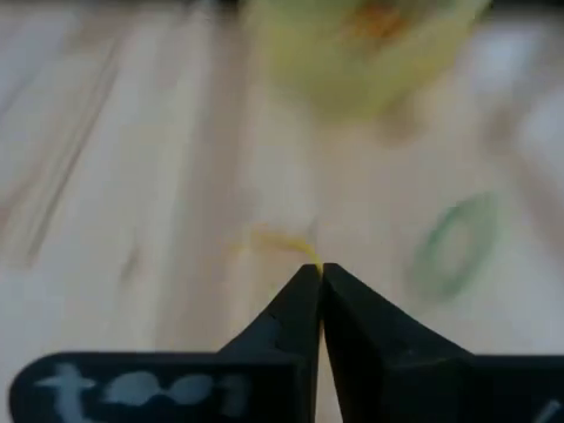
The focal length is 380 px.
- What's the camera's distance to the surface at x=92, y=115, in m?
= 0.273
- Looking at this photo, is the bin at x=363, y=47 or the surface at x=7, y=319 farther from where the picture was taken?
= bin at x=363, y=47
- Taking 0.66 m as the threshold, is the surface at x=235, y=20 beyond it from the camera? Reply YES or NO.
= NO
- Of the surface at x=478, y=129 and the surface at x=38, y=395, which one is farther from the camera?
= surface at x=478, y=129
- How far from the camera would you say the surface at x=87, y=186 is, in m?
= 0.234
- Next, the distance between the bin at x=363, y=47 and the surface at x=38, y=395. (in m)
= 0.256
